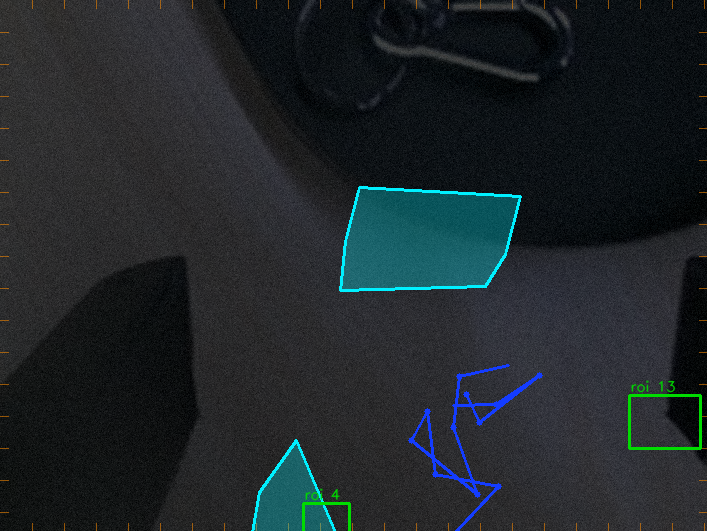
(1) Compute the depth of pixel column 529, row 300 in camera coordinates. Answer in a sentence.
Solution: Measured from the camera, pixel column 529, row 300 is 7.4 in away.
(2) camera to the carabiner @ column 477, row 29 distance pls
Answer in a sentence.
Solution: The carabiner @ column 477, row 29 appears at a camera distance of 7.3 in.
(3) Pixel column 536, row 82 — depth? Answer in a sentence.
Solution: Pixel column 536, row 82 has a depth from the camera of 7.3 in.
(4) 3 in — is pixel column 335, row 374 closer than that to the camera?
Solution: No
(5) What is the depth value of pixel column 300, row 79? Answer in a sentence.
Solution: Relative to the camera, pixel column 300, row 79 sits at a depth of 7.3 in.
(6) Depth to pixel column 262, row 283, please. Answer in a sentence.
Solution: The distance between the lens and pixel column 262, row 283 is 7.3 in.
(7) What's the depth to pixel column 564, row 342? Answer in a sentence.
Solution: From the look of it, pixel column 564, row 342 is 7.4 in from the camera.
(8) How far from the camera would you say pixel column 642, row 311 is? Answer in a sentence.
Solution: Along the camera's viewing axis, pixel column 642, row 311 is 7.5 in out.
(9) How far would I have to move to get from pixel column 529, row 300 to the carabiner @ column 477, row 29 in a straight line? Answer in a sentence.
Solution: The straight-line distance between pixel column 529, row 300 and the carabiner @ column 477, row 29 is 2.7 in.
